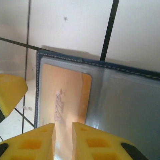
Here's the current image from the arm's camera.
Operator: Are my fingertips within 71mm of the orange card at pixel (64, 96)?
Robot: Yes
